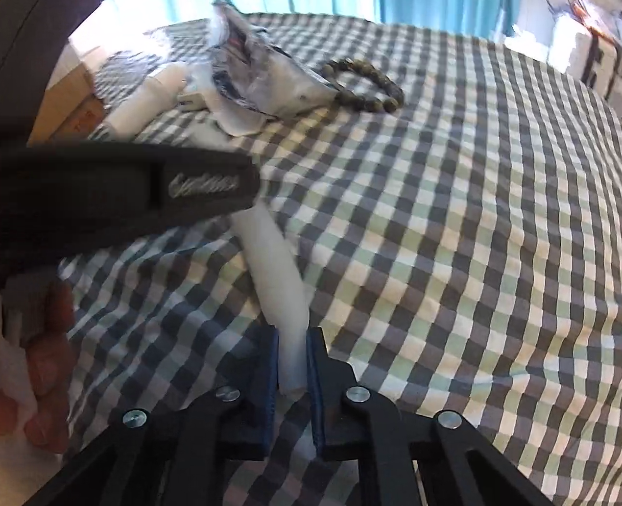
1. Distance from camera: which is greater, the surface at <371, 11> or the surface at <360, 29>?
The surface at <371, 11>
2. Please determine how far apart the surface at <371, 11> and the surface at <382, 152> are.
192.3 cm
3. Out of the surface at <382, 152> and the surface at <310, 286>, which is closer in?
The surface at <310, 286>
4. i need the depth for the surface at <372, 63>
23.6 cm
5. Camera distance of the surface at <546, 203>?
14.1 cm
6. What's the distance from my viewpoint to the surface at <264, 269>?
13.6 cm
